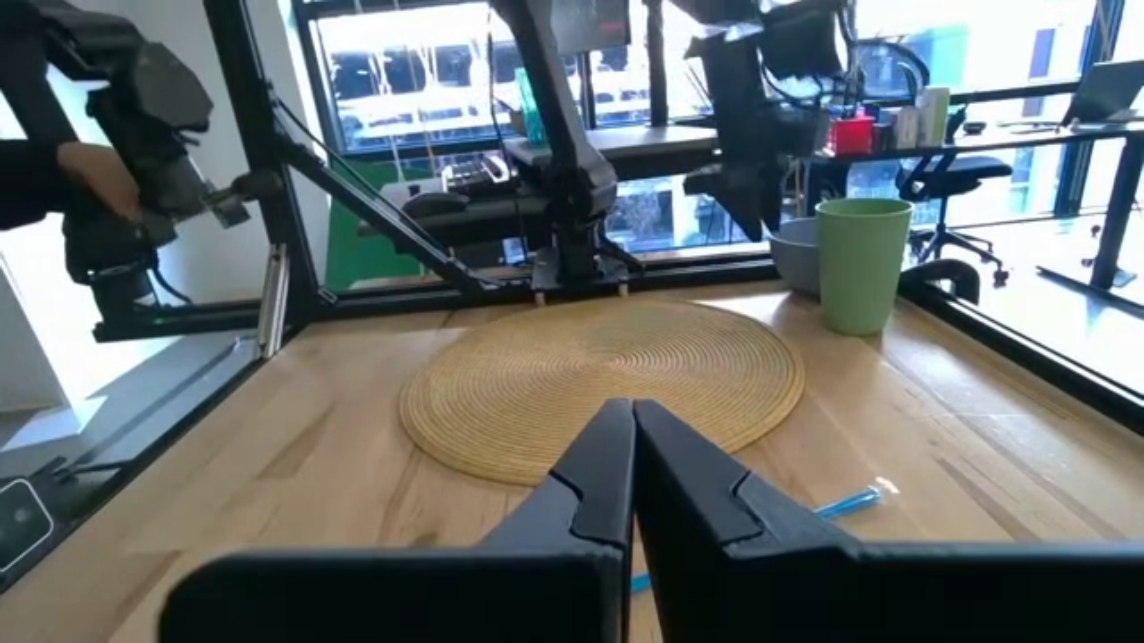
1. Report the vector from the camera to the green cup as three numbers in inches, with axes x right, y down, z forward.
[10.0, -3.5, 20.5]
